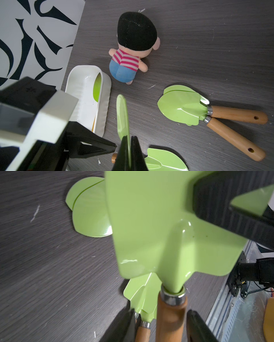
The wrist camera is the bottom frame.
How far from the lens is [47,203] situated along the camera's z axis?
0.192m

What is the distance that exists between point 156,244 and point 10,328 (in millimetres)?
193

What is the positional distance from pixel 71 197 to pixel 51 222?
40mm

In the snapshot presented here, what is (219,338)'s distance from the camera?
1.190ft

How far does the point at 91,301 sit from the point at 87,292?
0.044 ft

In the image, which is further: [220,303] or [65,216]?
[220,303]

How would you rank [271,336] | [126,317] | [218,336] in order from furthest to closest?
[271,336] > [218,336] > [126,317]

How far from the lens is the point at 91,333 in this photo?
20.8cm

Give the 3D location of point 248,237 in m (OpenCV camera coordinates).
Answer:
(0.046, -0.007, 0.048)

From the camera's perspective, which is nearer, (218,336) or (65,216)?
(65,216)

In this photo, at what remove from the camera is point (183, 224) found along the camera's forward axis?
5.9 centimetres

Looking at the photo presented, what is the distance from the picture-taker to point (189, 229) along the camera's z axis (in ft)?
0.197

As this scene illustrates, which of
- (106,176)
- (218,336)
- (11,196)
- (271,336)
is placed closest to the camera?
(106,176)

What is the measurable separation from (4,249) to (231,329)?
0.558 meters

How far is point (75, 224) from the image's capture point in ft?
0.649

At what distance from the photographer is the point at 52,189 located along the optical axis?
7.70 inches

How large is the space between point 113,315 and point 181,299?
0.175 metres

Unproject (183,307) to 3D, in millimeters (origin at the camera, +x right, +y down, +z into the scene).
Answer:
(27, 28, 75)

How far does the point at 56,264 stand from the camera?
193 millimetres

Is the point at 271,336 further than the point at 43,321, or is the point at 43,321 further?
the point at 271,336

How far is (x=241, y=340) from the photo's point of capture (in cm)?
42.8

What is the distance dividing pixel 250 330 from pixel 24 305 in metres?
0.674

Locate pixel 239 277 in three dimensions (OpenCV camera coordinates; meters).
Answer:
(0.371, 0.073, 0.429)
